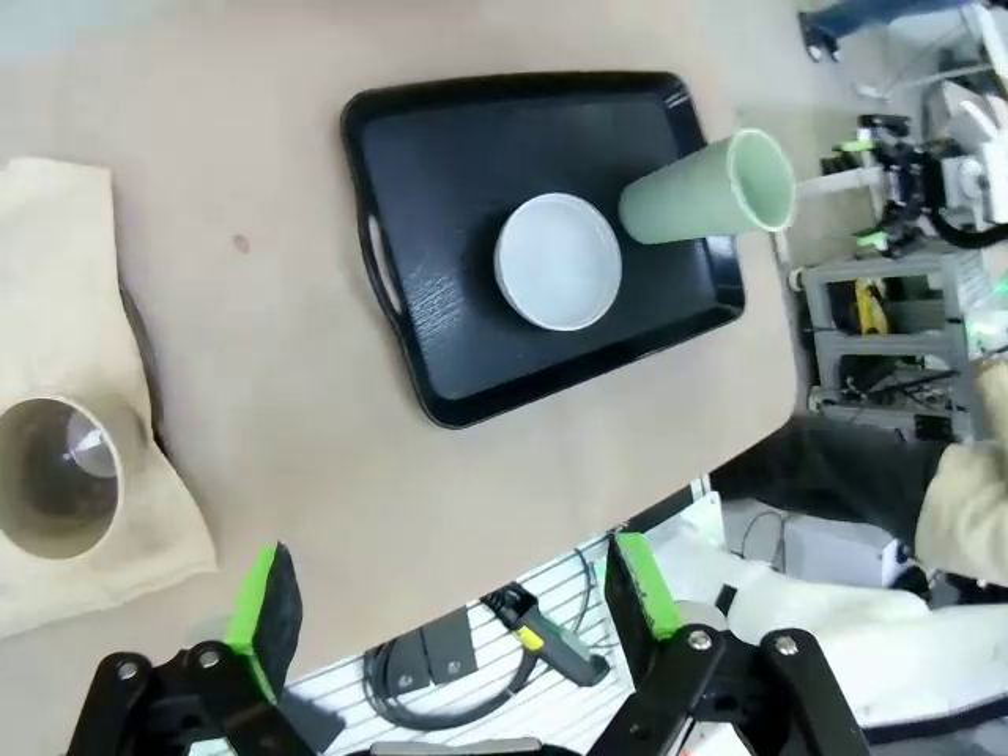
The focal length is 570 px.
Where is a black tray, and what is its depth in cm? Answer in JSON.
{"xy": [459, 175], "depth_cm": 47.2}
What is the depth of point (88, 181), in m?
0.327
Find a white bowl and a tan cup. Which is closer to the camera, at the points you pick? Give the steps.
White bowl: pixel (555, 260), depth ≈ 46.4 cm
Tan cup: pixel (55, 478), depth ≈ 30.5 cm
Depths: 30.5 < 46.4
Closer: tan cup
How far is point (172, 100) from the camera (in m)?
0.367
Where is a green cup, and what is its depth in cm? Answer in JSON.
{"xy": [701, 189], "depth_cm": 42.1}
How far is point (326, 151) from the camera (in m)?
0.426
